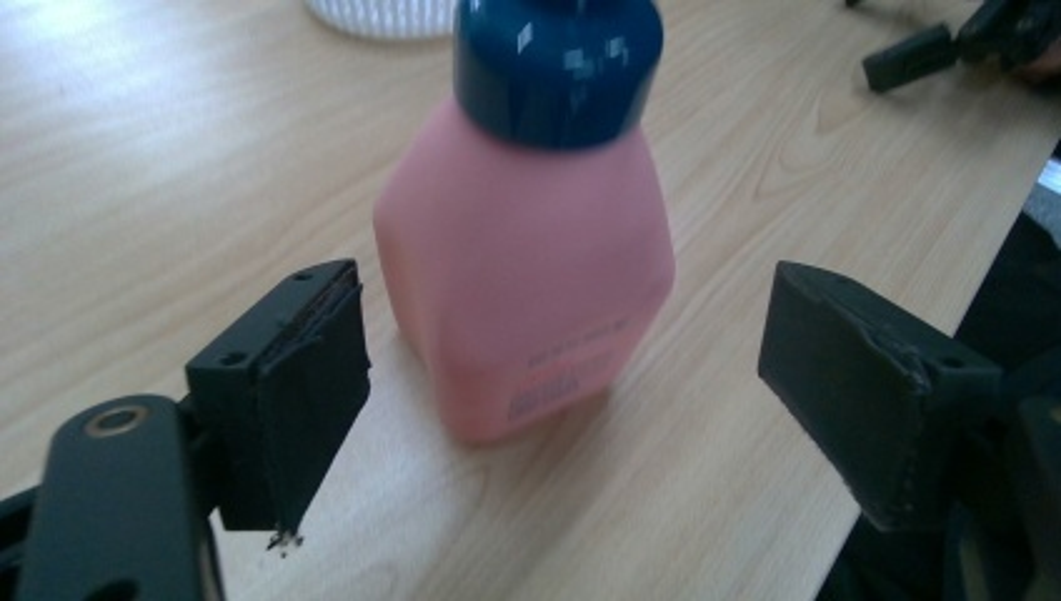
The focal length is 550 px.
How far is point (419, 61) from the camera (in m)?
0.29
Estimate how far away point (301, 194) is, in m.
0.23
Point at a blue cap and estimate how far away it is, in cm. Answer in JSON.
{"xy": [559, 58], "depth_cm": 8.8}
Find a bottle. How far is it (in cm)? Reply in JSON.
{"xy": [531, 226], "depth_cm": 11.0}
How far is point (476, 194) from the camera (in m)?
0.11
